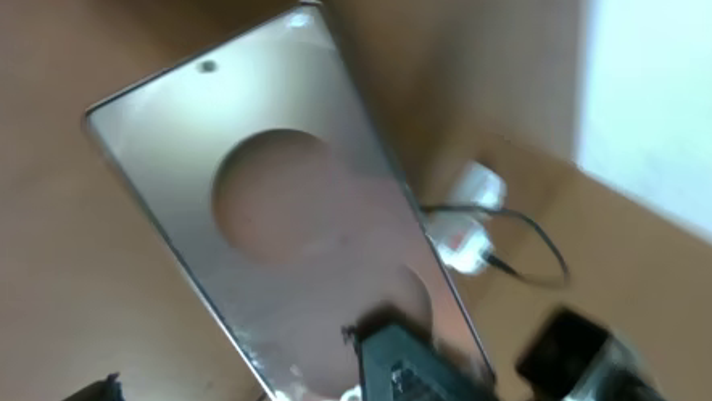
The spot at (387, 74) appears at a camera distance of 14 in.
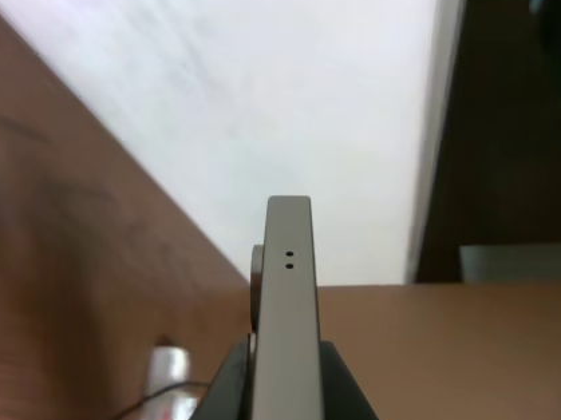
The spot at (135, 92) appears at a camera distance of 18 in.
